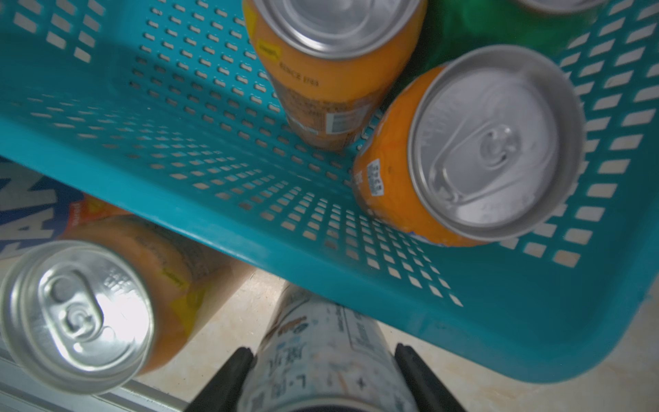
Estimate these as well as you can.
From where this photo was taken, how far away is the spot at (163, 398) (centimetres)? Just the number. 21.2
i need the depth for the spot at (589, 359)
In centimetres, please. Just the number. 8.9
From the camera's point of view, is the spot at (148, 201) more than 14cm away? no
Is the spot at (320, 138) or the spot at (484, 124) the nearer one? spot at (484, 124)
